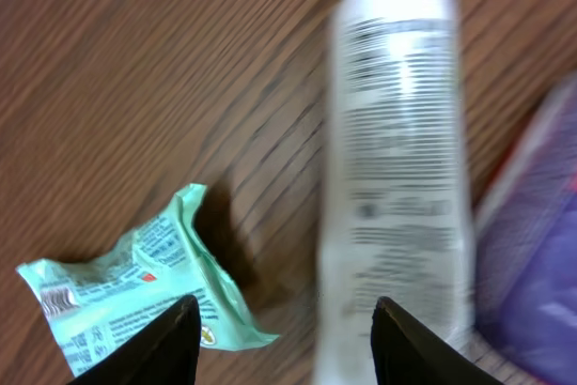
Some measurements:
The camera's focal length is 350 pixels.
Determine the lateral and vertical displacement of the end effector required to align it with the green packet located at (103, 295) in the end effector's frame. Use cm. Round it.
9 centimetres to the left, 5 centimetres down
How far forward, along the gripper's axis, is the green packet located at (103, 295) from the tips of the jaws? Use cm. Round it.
7 centimetres
